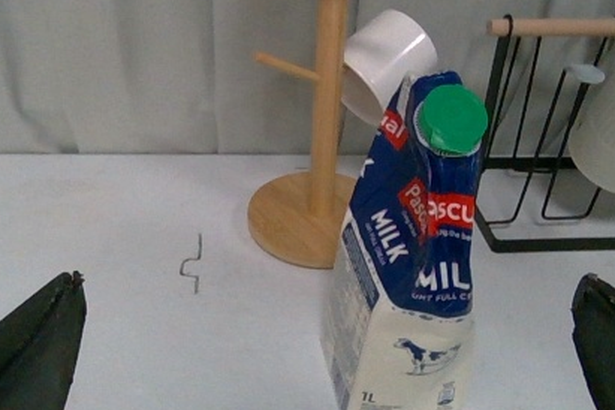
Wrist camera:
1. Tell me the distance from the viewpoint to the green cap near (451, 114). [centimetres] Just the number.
26.4
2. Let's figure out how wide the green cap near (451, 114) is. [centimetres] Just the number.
3.0
